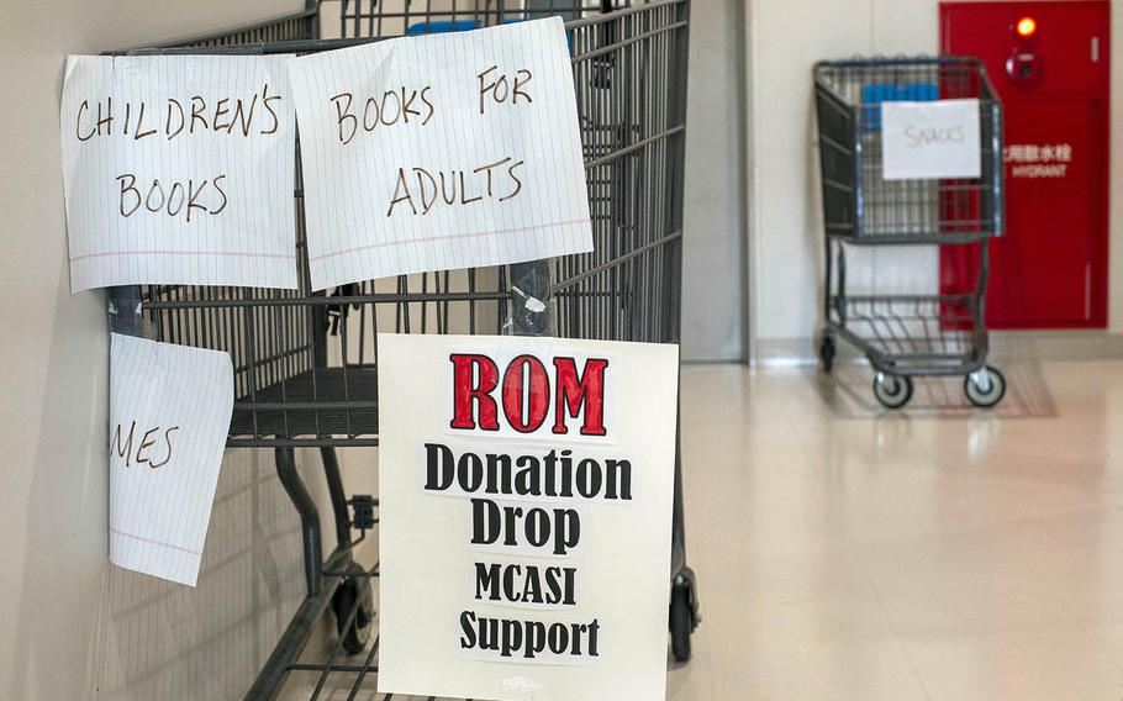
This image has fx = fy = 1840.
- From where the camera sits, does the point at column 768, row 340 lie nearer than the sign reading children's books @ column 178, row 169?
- No.
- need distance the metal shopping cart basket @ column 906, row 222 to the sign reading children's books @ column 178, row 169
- From the metal shopping cart basket @ column 906, row 222 to the sign reading children's books @ column 178, row 169 it is 3.38 m.
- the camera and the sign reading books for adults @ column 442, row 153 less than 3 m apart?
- Yes.
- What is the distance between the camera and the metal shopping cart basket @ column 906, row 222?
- The metal shopping cart basket @ column 906, row 222 appears at a camera distance of 4.87 m.
